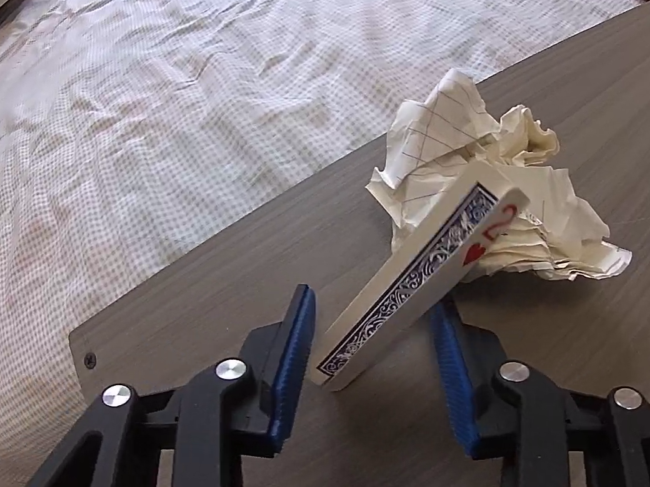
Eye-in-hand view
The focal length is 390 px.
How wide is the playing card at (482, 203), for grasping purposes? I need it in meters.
0.018
